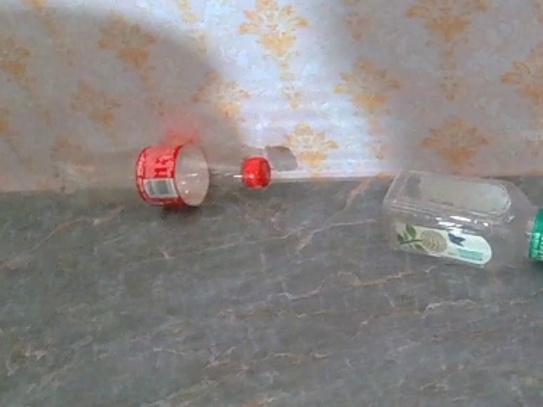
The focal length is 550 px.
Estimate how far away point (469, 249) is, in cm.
41.8
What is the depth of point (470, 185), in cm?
42.8
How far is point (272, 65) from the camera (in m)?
0.48
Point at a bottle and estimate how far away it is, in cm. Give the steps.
Position in the image: (463, 219)
Endpoints: (482, 266), (500, 181)
Span in pixels = sqrt((500 - 482)**2 + (266 - 181)**2) = 87 px
True span ~ 6.8 cm
Depth = focal length * true span / span in pixels = 550 * 6.8 / 87 = 43.0 cm
